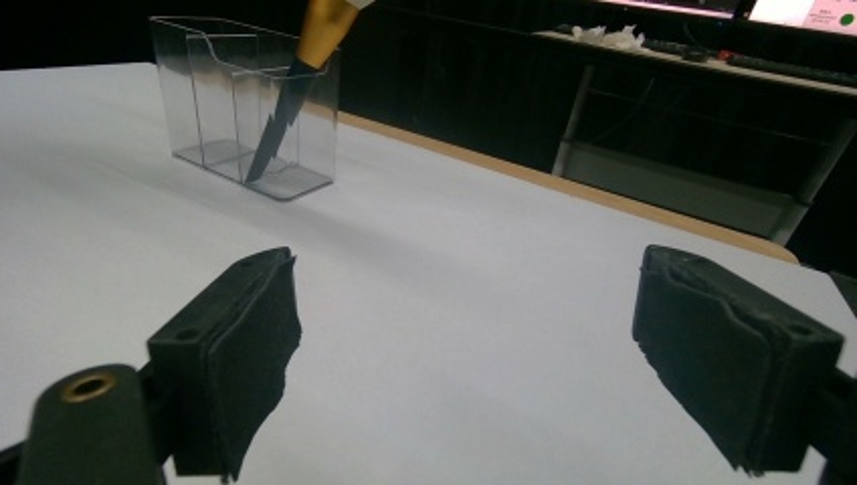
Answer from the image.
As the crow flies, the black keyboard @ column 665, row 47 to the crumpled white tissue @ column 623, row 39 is 16 centimeters.
